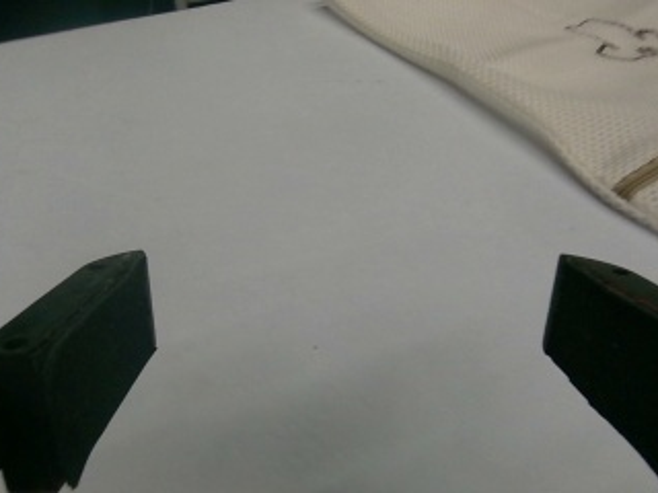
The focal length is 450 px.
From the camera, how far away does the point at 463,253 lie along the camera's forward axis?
202 mm

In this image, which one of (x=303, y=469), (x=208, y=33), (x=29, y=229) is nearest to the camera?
(x=303, y=469)

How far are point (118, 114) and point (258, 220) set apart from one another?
0.391 feet

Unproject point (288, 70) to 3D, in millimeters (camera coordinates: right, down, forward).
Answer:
(-27, -116, 294)

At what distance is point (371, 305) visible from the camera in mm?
180

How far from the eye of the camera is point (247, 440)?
5.58 inches

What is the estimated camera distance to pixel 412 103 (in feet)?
0.910

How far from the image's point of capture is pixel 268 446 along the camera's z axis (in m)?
0.141

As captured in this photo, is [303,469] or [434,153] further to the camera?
[434,153]

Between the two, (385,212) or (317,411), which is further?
(385,212)

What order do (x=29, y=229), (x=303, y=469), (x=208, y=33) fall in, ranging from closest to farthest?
(x=303, y=469) → (x=29, y=229) → (x=208, y=33)

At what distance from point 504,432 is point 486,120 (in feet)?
0.610

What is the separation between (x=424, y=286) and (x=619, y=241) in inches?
3.90

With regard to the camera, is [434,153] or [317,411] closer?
[317,411]

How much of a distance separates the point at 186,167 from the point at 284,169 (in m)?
0.051

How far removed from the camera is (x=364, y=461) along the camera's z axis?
14.2cm

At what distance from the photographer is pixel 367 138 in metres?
0.252

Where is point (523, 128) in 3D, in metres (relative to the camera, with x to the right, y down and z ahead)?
(0.114, -0.070, 0.268)

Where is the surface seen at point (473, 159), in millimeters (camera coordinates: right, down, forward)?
(78, -47, 245)

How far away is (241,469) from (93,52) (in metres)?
0.286

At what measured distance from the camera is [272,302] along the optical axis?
6.99 inches

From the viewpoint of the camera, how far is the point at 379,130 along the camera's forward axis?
25.7 cm

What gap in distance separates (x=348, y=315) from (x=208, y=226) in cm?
7.6
